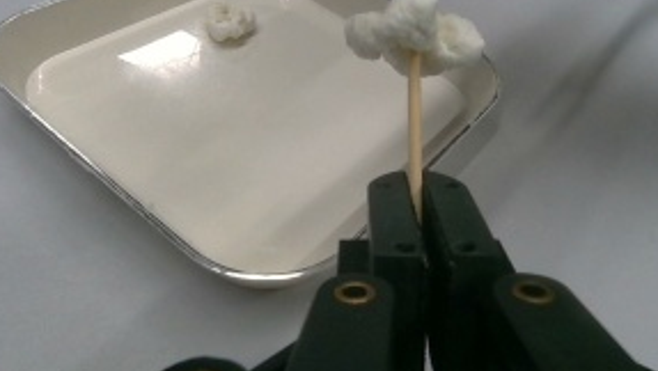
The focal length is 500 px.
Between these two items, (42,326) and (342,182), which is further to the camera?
(342,182)

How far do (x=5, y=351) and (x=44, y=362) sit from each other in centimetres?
1.0

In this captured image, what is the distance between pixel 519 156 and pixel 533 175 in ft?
0.033

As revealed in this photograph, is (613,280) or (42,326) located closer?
(42,326)

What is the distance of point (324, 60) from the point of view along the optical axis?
219 millimetres

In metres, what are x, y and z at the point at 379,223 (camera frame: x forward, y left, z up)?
(0.086, -0.009, -0.007)

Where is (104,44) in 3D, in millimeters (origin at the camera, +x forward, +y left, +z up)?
(207, 91, 57)

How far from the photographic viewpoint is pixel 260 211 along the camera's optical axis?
164mm

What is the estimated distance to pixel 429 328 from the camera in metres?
0.083

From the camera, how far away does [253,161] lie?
0.178 metres

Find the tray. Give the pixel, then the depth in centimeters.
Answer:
(81, 3), 20.0 centimeters

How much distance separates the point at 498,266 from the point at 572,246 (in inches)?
4.65

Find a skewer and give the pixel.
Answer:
[413,106]

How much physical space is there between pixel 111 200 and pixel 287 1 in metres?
0.137

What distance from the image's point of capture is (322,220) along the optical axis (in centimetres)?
16.4

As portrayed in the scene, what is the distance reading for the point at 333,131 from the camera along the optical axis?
19.2cm

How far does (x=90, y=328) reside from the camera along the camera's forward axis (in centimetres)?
13.5

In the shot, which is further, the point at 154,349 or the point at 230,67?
the point at 230,67

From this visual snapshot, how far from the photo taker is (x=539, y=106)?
0.223 metres
